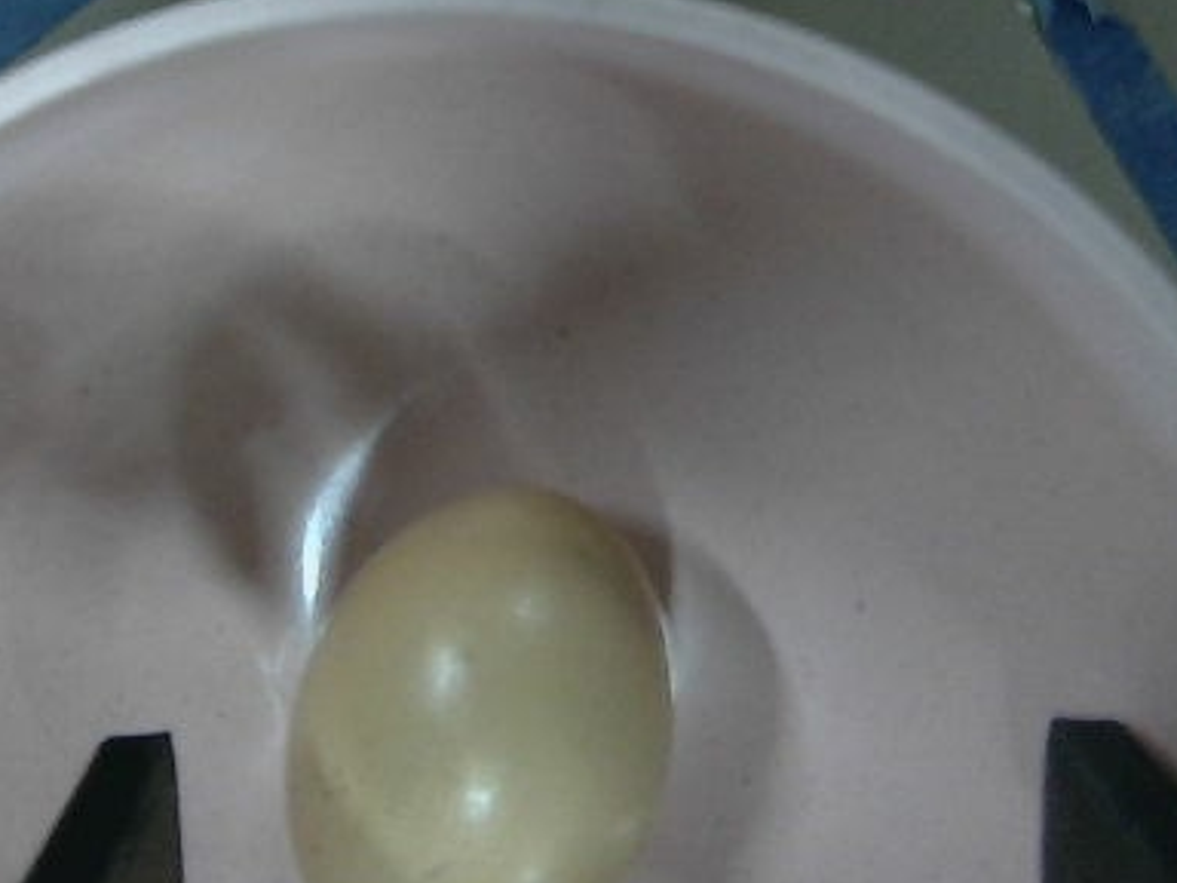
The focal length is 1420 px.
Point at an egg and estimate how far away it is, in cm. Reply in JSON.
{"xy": [485, 694], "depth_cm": 14.9}
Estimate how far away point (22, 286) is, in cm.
14.9
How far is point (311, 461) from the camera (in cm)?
17.8
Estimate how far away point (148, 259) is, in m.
0.156
